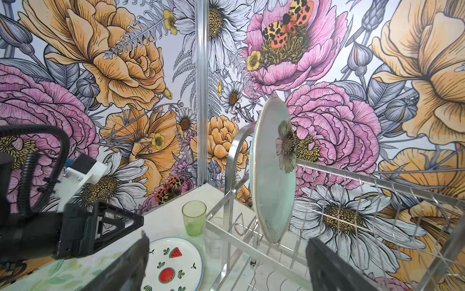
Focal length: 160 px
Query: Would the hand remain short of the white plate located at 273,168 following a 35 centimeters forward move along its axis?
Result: No.
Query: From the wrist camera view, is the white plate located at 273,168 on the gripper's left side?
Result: No.
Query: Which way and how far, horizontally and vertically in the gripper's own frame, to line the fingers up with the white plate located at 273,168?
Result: Right by 7.2 centimeters; down by 4.1 centimeters.
